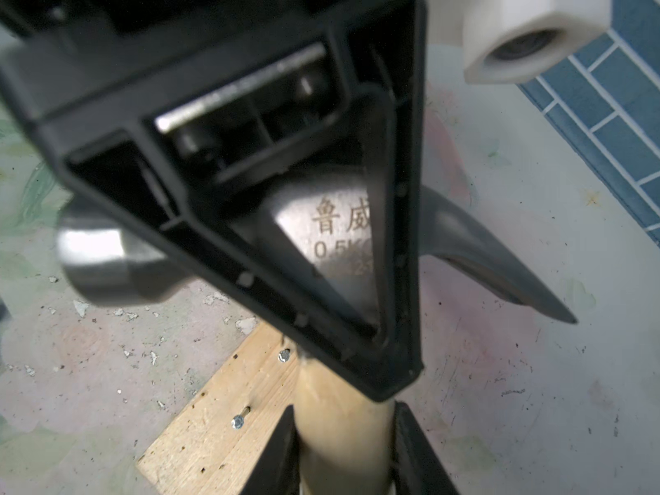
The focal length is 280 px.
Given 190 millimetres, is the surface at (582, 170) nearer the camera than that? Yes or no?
No.
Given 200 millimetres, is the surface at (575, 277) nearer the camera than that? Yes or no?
No.
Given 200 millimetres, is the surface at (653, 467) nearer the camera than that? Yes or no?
No.
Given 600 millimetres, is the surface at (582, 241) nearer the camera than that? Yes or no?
Yes.
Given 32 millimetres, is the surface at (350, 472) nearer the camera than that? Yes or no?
No.
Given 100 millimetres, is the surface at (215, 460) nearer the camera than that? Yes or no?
No.
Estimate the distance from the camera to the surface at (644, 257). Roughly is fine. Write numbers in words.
Three hundred fifty millimetres.
